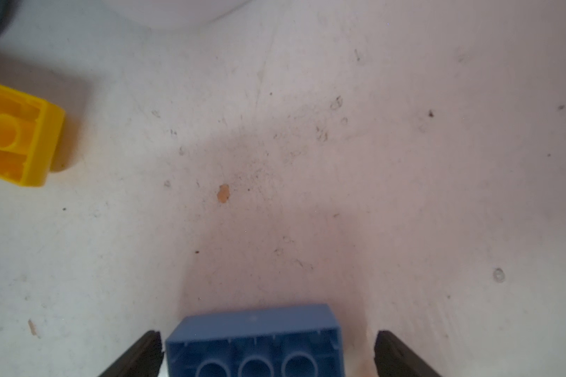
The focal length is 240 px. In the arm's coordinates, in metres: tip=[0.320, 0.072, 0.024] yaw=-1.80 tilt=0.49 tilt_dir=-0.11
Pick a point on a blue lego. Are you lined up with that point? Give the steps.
Blue lego: at (256, 365)
Where the gripper would land: (262, 344)
Offset right in the image ≈ -0.002 m
Offset up in the image ≈ -0.008 m
Image right, in the arm's axes = (cos(yaw), sin(yaw)) = (cos(-1.80), sin(-1.80)) = (-0.227, -0.974)
Image up, in the arm's axes = (-sin(yaw), cos(yaw)) = (0.974, -0.227)
Move = offset right × image right + offset up × image up = -0.002 × (-0.227, -0.974) + (-0.008) × (0.974, -0.227) = (-0.007, 0.004) m
New position = tip + move = (0.320, 0.072) + (-0.007, 0.004) = (0.313, 0.076) m
Distance to move = √((-0.007)² + 0.004²) = 0.008 m
Lined up (within 0.02 m)? 0.008 < 0.02, so yes
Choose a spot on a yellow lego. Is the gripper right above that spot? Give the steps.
Yellow lego: at (1, 126)
Where the gripper would land: (262, 344)
Offset right in the image ≈ -0.099 m
Offset up in the image ≈ 0.082 m
Image right, in the arm's axes = (cos(yaw), sin(yaw)) = (cos(-1.80), sin(-1.80)) = (-0.227, -0.974)
Image up, in the arm's axes = (-sin(yaw), cos(yaw)) = (0.974, -0.227)
Move = offset right × image right + offset up × image up = -0.099 × (-0.227, -0.974) + 0.082 × (0.974, -0.227) = (0.102, 0.078) m
New position = tip + move = (0.320, 0.072) + (0.102, 0.078) = (0.422, 0.150) m
Distance to move = √(0.102² + 0.078²) = 0.128 m
Lined up (within 0.02 m)? 0.128 ≥ 0.02, so no
